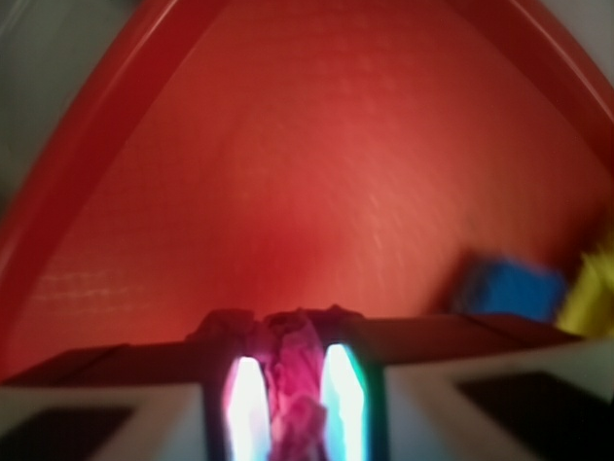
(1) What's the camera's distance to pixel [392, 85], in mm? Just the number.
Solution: 124
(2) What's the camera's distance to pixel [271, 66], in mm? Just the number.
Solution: 122
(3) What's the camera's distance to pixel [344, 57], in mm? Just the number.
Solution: 122
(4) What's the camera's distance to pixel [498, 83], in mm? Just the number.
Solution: 125
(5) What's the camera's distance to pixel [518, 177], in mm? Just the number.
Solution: 130
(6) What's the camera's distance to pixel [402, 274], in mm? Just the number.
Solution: 134
